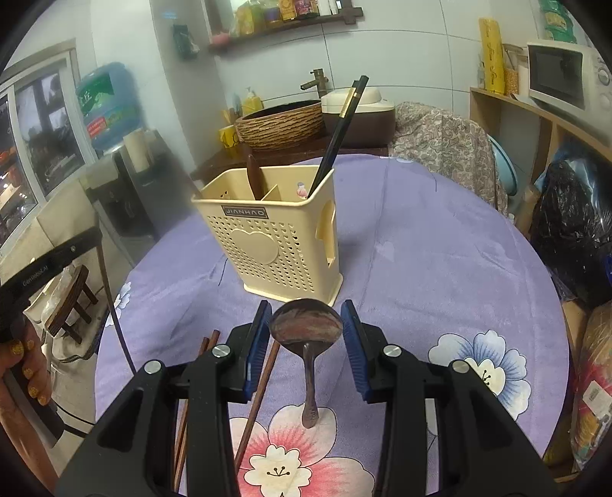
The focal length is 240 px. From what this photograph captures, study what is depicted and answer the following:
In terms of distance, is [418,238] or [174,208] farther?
[174,208]

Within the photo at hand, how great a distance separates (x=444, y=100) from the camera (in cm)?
82.1

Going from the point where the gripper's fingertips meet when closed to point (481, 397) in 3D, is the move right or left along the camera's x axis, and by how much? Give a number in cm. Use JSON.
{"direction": "right", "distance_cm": 5.1}

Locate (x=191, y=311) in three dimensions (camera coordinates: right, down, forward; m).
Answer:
(-0.170, 0.094, 0.308)

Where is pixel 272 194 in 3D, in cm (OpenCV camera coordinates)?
(-3.7, -5.7, 24.6)

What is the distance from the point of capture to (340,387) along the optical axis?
20.1 cm

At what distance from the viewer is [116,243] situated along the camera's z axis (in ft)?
3.06

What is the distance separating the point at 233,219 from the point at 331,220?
9.5 centimetres

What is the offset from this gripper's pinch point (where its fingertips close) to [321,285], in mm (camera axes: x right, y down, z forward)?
(14, 4, 116)

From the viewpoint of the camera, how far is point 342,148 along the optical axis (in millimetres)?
698

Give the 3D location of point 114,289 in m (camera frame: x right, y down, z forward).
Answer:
(-1.005, 0.223, 0.916)

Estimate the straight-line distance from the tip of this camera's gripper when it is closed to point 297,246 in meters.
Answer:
0.09

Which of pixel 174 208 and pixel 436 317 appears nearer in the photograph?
pixel 436 317

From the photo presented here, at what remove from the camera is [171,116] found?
764 millimetres

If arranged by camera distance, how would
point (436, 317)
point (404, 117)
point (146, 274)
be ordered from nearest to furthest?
point (436, 317), point (146, 274), point (404, 117)

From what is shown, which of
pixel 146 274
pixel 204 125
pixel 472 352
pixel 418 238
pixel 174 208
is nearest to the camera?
pixel 472 352

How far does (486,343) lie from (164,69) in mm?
1216

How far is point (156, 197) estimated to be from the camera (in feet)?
2.87

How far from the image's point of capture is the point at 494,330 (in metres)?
0.19

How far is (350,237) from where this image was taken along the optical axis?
36.0 cm

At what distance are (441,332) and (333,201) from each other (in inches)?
7.24

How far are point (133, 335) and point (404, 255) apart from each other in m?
0.44

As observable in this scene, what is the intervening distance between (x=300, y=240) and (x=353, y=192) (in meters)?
0.29

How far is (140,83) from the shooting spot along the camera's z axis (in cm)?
64.9

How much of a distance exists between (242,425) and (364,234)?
0.31 m

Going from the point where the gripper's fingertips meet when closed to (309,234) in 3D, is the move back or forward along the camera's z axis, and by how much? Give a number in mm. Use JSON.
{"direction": "forward", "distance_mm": 65}
